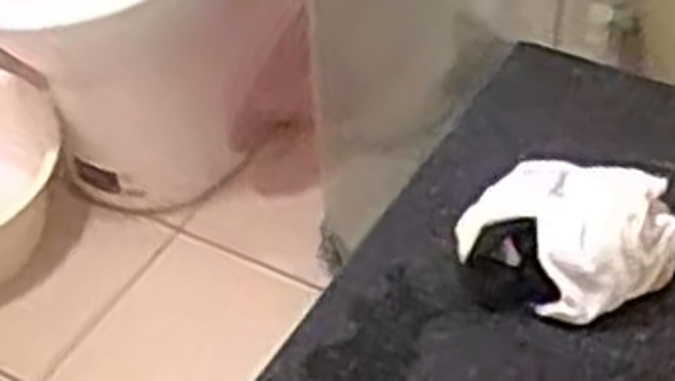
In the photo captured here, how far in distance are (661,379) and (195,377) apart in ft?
4.300

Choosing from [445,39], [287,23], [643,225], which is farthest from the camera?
[445,39]

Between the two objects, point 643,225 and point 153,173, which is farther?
point 153,173

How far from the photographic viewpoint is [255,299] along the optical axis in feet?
5.764

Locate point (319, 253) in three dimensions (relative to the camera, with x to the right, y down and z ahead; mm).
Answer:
(-24, 83, 1728)

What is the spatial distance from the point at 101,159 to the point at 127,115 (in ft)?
0.256

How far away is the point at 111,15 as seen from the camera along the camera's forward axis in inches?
66.13

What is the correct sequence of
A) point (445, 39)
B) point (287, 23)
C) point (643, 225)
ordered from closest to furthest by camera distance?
point (643, 225) < point (287, 23) < point (445, 39)

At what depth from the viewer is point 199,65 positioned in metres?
1.700

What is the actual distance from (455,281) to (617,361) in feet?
0.265

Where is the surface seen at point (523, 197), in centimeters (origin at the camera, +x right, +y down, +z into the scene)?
(8.4, 0.3, 59.2)

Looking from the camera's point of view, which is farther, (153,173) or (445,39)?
(445,39)

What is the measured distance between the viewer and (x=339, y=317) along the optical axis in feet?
1.942

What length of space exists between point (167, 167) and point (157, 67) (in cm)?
13.5

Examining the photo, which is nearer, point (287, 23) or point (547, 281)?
point (547, 281)

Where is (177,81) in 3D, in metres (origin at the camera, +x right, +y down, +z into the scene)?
(-0.209, -0.142, 1.716)

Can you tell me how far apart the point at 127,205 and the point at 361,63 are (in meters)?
0.596

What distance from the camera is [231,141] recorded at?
1.728 metres

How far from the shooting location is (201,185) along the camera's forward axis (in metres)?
1.740

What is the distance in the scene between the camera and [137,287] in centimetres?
180.1

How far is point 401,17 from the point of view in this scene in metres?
2.091

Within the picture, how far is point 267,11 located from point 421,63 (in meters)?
0.554

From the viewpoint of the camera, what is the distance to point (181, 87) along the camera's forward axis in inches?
67.69
